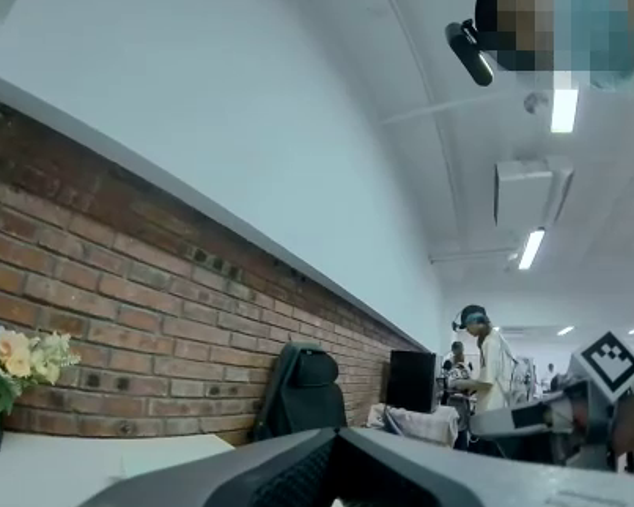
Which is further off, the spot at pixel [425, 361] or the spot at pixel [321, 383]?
spot at pixel [425, 361]
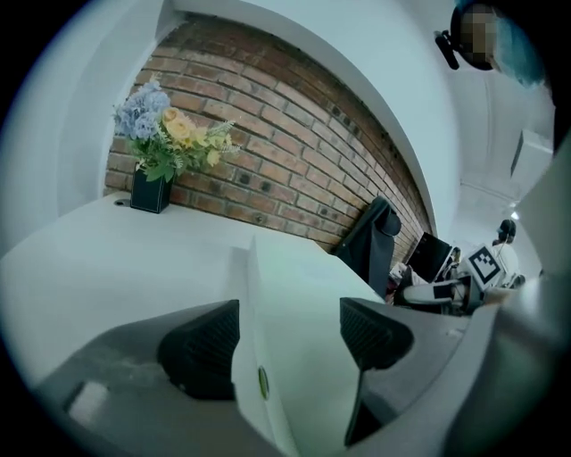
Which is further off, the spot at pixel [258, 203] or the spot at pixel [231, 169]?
spot at pixel [258, 203]
